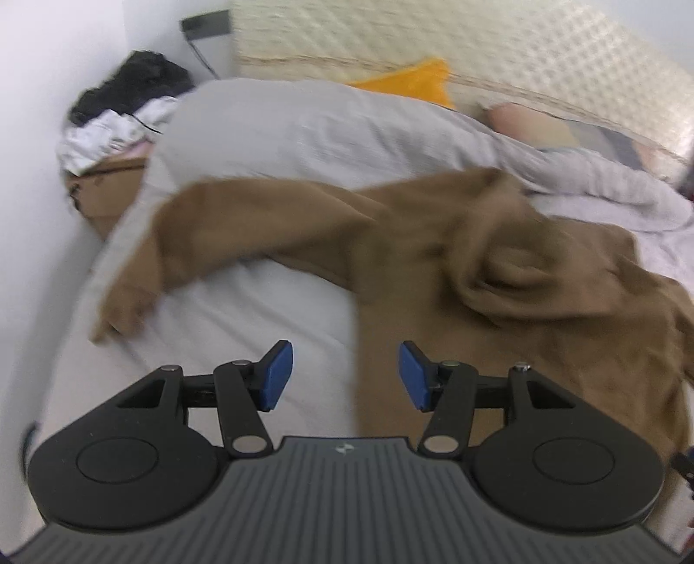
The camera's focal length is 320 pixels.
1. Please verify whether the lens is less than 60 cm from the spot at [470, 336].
Yep
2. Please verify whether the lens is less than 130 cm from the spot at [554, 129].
Yep
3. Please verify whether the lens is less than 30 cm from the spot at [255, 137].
Nope
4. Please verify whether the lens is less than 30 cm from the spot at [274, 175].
Nope
